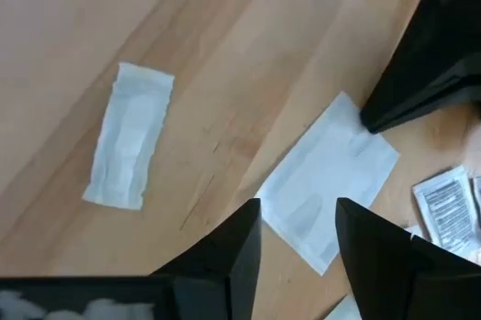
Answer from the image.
Q: How much space is there between your fingertips and the plain white flat packet? (in millimeters) Leave out the unit.
A: 55
Q: In the direction the gripper is pointing, how far off is the pale narrow strip? (in millimeters) Leave out the unit.
A: 21
Q: Where do I need to move, side to side and up and down, to be pointing at the pale narrow strip? (in millimeters) Leave out the unit. Count right and up as positive.
A: [-71, 23]
